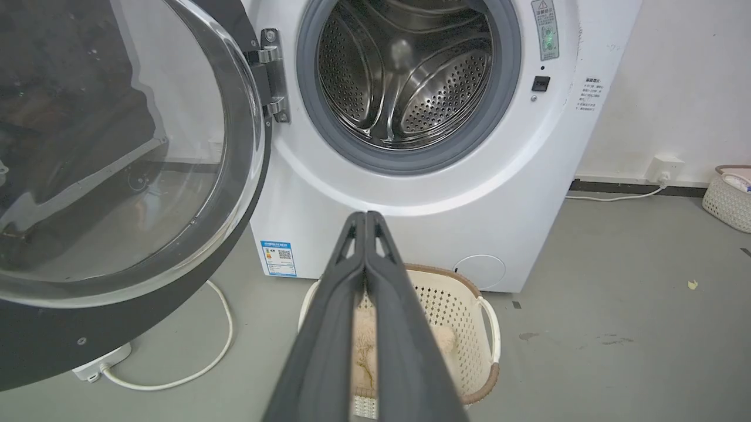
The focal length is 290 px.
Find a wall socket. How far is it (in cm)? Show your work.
Location: (666, 163)
Edge pixels: (651, 163), (677, 176)
Span in the image = sqrt((677 - 651)**2 + (176 - 163)**2) = 29 px
Real span ~ 10.4 cm
Depth = focal length * real span / span in the image = 290 * 10.4 / 29 = 104.0 cm
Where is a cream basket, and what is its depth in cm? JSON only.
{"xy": [452, 302], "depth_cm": 55.7}
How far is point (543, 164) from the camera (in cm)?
47.5
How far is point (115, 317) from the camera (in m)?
0.299
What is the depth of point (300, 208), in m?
0.570
